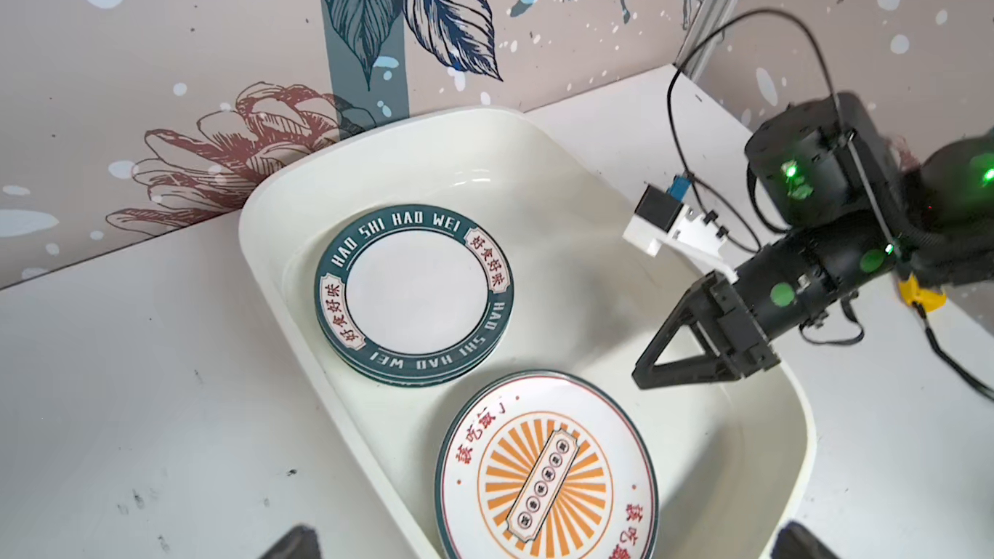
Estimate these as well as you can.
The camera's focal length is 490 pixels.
Operator: The plate at (414, 283) — how far ahead of the fingertips along the approach axis? Report lengths in cm.
Robot: 35.4
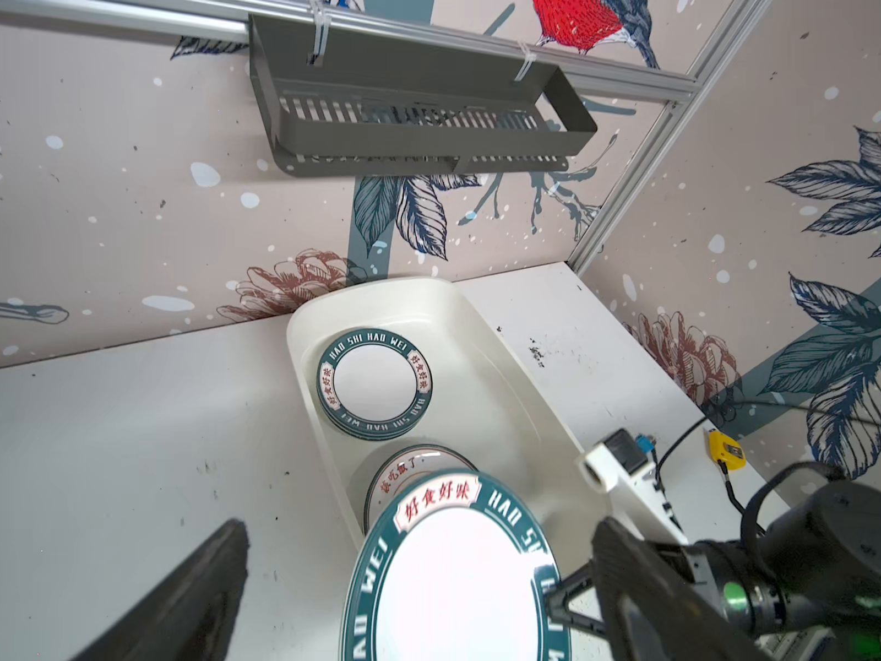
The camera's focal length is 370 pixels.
Operator: The green-rimmed round white plate at (455, 570) — how far ahead of the fingertips along the approach axis? Report lengths in cm.
Robot: 9.9
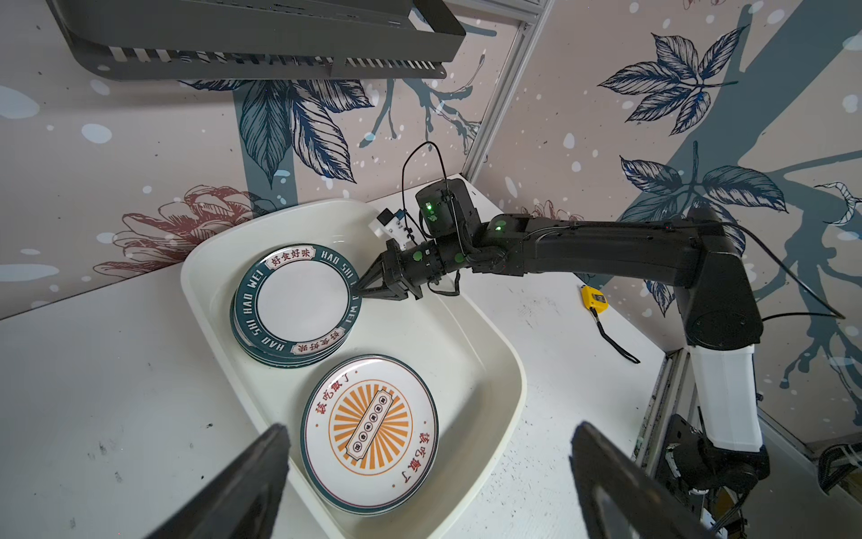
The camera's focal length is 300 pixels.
Operator: The inner sunburst plate at (369, 418) — how far ahead of the fingertips along the approach axis? Report lengths in cm.
Robot: 22.3
